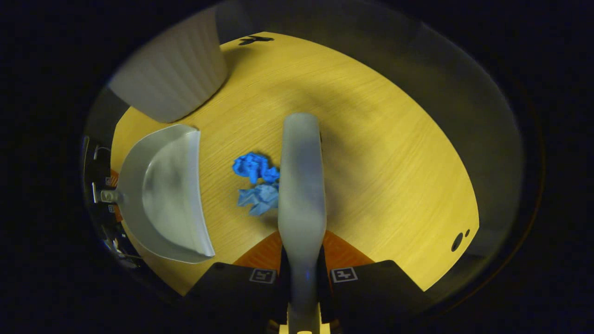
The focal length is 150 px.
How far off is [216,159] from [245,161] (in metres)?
0.050

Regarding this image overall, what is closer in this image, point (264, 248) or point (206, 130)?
point (264, 248)

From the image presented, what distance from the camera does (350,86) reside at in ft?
0.628

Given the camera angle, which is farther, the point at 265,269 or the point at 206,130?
the point at 206,130

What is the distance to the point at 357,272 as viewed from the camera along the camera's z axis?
0.062 m

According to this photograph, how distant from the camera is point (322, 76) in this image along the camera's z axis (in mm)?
196

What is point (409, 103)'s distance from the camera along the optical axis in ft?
0.615

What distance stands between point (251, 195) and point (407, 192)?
187 mm

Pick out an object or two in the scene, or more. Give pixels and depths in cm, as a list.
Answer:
- small broom (301, 185): 11.5 cm

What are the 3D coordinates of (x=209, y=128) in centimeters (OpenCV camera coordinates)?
(-12.6, -6.8, 17.6)

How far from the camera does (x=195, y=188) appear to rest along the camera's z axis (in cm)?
15.7

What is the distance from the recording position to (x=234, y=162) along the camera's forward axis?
0.164m

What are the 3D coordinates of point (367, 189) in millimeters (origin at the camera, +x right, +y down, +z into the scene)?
(78, 25, 153)

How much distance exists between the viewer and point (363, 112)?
0.585ft

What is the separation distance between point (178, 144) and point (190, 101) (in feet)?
0.258

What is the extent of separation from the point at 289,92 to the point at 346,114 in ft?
0.290

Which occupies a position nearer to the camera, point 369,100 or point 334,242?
point 334,242

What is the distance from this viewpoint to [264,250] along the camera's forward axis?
97 mm
